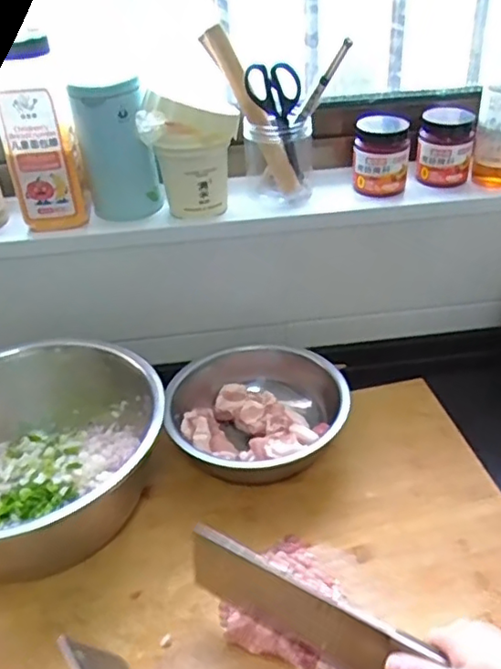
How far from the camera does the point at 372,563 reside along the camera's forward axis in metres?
0.570

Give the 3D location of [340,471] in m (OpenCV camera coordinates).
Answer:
(0.100, 0.151, 0.667)

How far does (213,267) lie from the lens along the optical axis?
2.496 ft

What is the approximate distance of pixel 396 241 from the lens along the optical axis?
0.749 meters

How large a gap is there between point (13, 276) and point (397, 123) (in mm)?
503

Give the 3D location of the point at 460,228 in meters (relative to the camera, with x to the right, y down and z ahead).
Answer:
(0.260, -0.132, 0.730)

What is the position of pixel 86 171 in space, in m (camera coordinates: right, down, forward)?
(-0.195, -0.195, 0.726)

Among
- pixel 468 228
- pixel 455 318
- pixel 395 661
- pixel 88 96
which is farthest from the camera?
pixel 455 318

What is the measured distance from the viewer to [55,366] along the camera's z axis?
688 mm

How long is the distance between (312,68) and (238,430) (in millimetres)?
475

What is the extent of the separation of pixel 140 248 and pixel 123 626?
410mm

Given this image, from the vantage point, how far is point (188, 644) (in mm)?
524

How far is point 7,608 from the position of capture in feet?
1.859

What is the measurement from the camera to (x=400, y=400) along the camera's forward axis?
763mm

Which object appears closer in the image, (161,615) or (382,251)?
(161,615)

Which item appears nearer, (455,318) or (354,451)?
(354,451)

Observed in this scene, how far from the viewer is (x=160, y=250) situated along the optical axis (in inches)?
29.31

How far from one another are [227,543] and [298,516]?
0.154m

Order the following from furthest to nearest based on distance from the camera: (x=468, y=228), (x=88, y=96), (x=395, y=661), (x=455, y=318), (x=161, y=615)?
(x=455, y=318)
(x=468, y=228)
(x=88, y=96)
(x=161, y=615)
(x=395, y=661)

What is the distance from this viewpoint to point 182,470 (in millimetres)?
682

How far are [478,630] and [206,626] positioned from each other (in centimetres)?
23.8

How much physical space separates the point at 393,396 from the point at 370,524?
21.1 cm

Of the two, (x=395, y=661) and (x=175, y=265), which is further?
(x=175, y=265)
